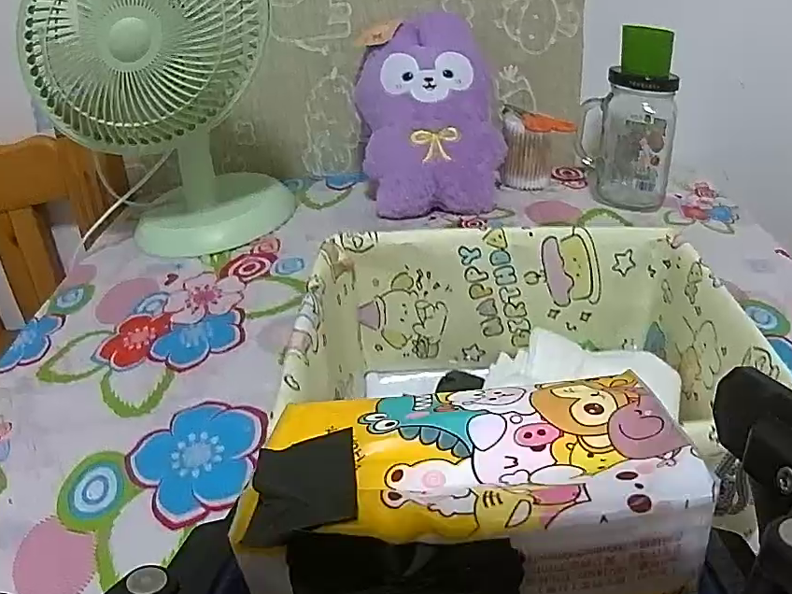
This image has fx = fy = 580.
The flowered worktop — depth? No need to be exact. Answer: Approximately 12 inches.
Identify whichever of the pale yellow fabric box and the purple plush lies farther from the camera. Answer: The purple plush is more distant.
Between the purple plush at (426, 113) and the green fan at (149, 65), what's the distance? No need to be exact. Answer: Approximately 10 inches.
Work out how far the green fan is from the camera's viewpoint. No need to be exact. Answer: I'd estimate 14 inches.
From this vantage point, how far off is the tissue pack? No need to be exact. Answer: Its depth is about 3 inches.
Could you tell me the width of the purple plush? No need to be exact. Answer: About 5 inches, judging by the image.
